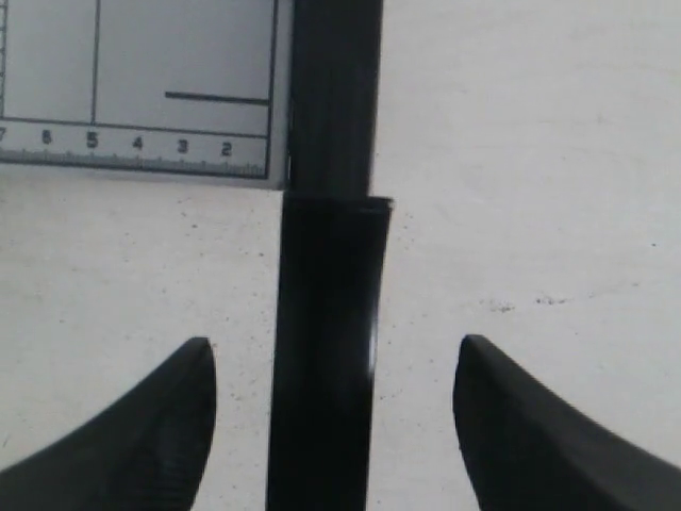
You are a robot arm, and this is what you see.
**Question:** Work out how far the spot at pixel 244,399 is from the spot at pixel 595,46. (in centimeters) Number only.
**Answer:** 15.6

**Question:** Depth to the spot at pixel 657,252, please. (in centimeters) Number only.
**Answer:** 17.2

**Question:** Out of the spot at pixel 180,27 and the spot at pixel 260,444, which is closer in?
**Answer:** spot at pixel 180,27

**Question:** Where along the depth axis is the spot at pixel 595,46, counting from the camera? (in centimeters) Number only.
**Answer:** 16.5

